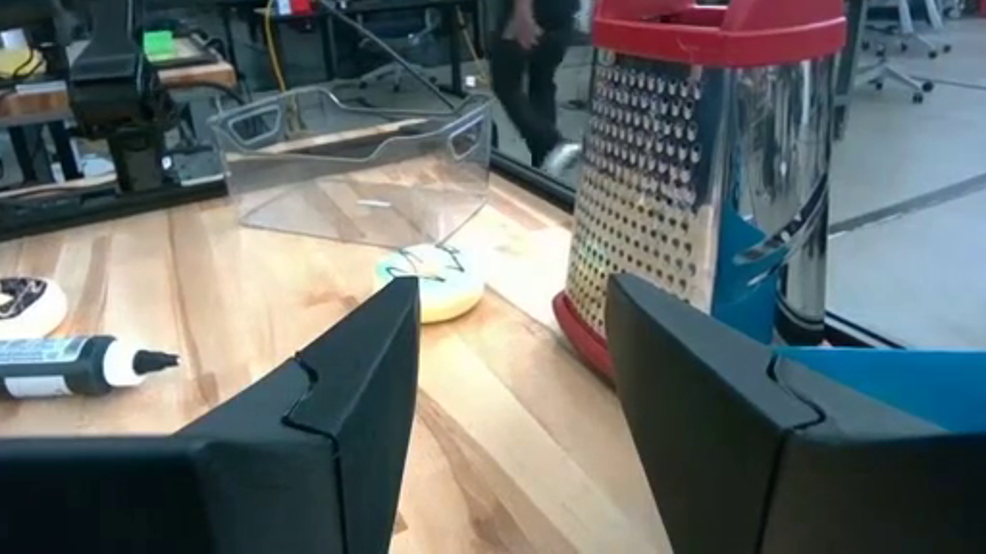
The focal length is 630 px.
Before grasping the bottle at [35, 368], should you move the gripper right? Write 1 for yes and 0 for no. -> 0
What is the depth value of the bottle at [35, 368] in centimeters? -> 37.1 cm
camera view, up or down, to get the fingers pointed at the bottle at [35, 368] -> Down
